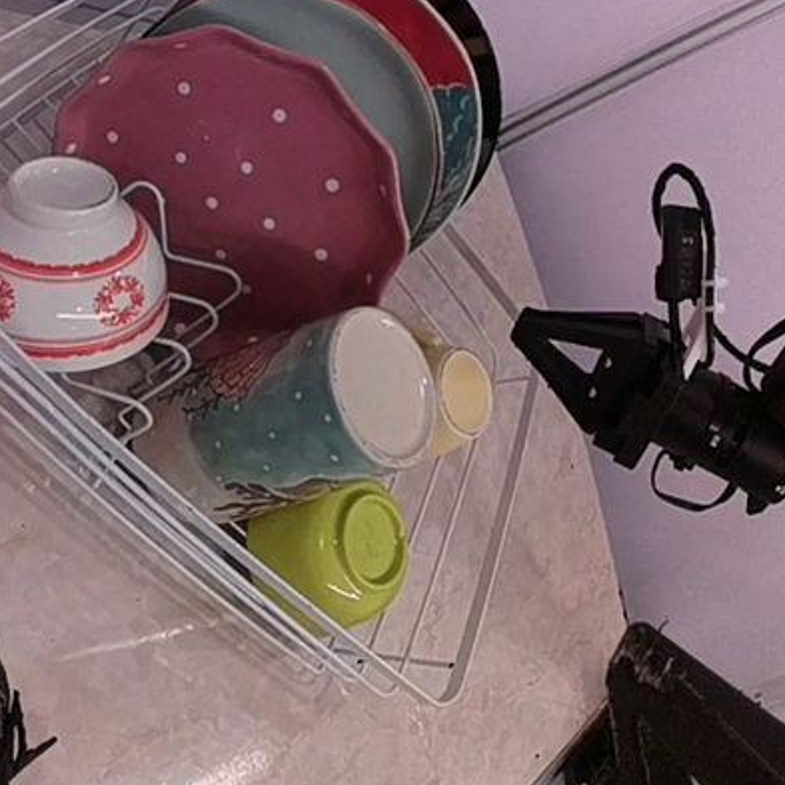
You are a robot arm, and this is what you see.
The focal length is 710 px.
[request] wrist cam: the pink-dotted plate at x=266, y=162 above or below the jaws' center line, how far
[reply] 10 mm up
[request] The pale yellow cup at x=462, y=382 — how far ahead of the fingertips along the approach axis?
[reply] Approx. 303 mm
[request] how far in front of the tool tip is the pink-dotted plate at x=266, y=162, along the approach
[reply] Approx. 284 mm
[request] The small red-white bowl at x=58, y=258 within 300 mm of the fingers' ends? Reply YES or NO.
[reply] YES
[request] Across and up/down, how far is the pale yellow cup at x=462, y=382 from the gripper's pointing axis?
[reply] 101 mm right; 128 mm down
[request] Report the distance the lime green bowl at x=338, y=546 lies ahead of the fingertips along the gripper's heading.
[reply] Approx. 227 mm
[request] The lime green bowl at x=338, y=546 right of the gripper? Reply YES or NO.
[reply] YES
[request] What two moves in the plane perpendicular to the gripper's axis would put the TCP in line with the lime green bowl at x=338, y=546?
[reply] 23 mm right; 190 mm down
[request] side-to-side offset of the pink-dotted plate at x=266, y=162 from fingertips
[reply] 15 mm left
